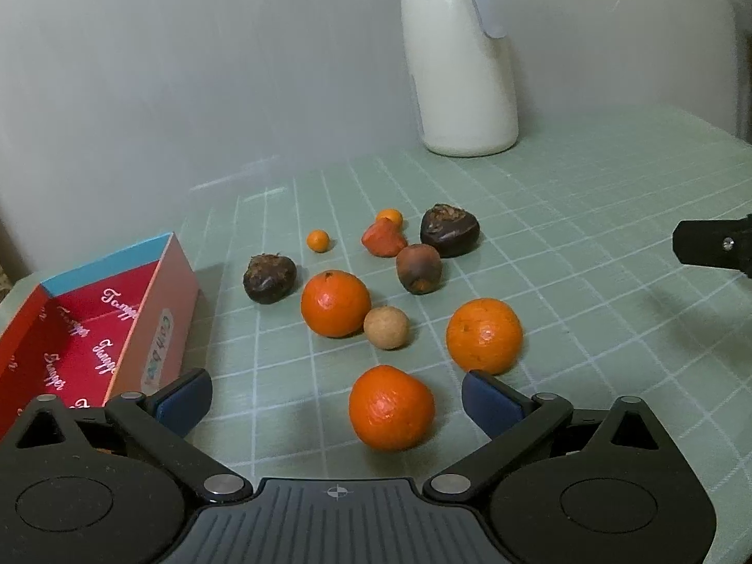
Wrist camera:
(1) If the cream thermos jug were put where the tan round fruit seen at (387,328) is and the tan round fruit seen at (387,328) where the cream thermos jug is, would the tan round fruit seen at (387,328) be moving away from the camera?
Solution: yes
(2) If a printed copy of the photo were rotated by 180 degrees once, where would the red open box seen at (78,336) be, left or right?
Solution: right
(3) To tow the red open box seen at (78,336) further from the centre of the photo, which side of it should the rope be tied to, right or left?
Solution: left
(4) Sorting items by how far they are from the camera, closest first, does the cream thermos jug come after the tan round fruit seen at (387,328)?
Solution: yes
